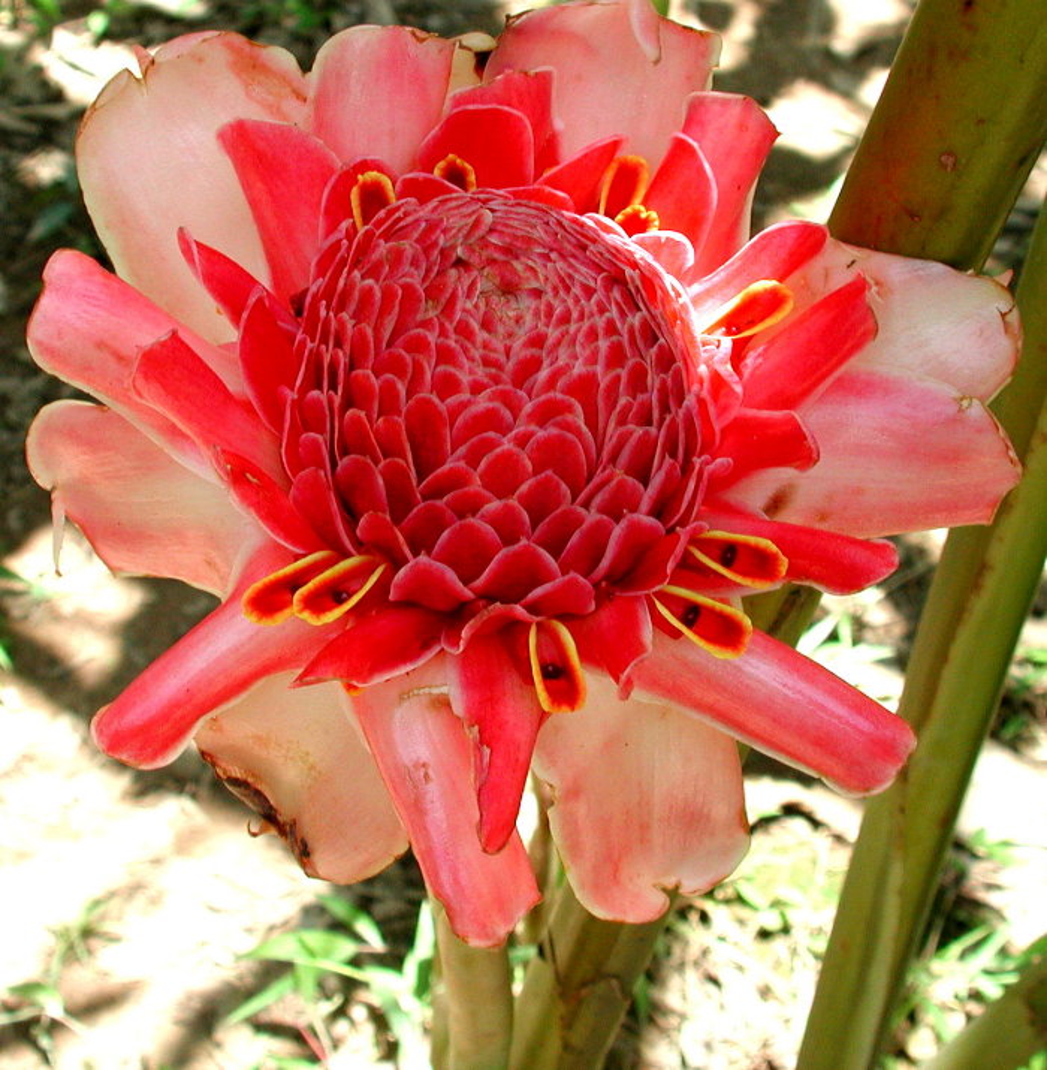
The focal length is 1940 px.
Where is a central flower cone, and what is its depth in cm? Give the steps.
Position in the image: (495, 406)
Edges: (337, 238), (663, 582)
Size in the image = √((663 - 337)² + (582 - 238)²) = 474 px
Real size ≈ 7.5 cm
Distance = focal length · real size / size in the image = 1940 · 7.5 / 474 = 30.7 cm
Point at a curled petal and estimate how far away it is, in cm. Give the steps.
Position in the image: (181, 165)
Edges: (148, 297), (217, 33)
Size in the image = √((217 - 148)² + (297 - 33)²) = 273 px
Real size ≈ 4.6 cm
Distance = focal length · real size / size in the image = 1940 · 4.6 / 273 = 32.7 cm
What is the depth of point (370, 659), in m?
0.293
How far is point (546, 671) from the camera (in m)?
0.299
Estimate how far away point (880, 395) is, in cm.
32.5
